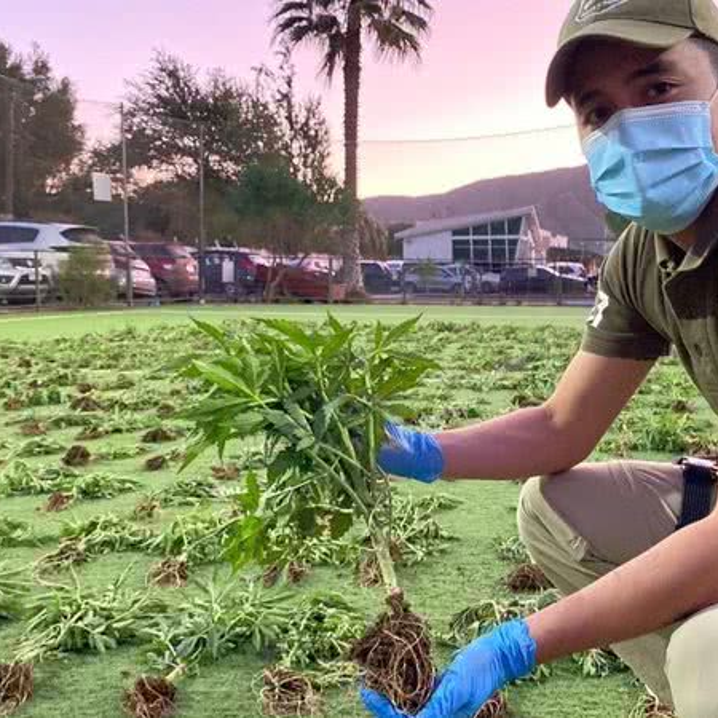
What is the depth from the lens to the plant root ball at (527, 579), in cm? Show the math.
Edge pixels: (503, 585), (547, 578)
Physical span across the view ≈ 14.3 cm
Span in the image = √((547 - 503)² + (585 - 578)²) = 45 px
Focal length ≈ 960 px
Depth = focal length × physical span / span in the image = 960 × 14.3 / 45 = 305.1 cm
